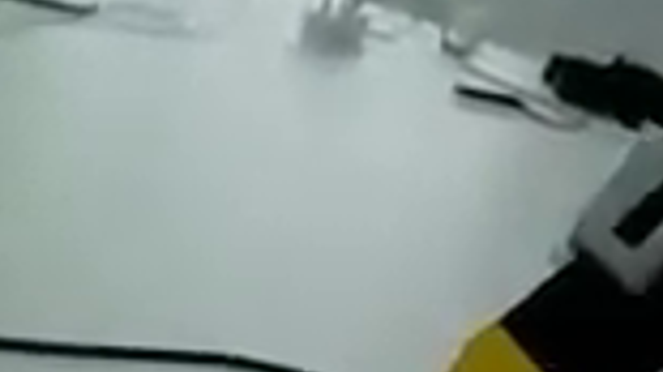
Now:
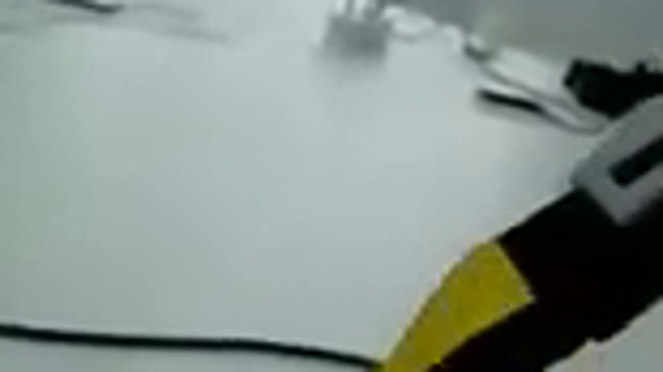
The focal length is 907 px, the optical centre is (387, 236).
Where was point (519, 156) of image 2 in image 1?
[499, 153]
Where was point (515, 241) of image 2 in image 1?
moved
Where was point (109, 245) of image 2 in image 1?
[85, 250]
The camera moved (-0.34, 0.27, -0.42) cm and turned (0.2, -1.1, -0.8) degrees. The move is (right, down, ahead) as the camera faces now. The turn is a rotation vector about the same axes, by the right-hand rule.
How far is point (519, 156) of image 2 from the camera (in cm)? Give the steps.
In image 1: (499, 153)
Lens distortion: small
Corrected for the turn = (499, 153) rotated by (-0.2, 1.1, 0.8) degrees = (518, 158)
Parallax in y = 158 - 156 = 2 px, too small to triangulate
Depth by eye ≈ 114.1 cm
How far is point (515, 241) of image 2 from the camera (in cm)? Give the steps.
In image 1: it moved, so can't triangulate
Depth by eye ≈ 19.5 cm
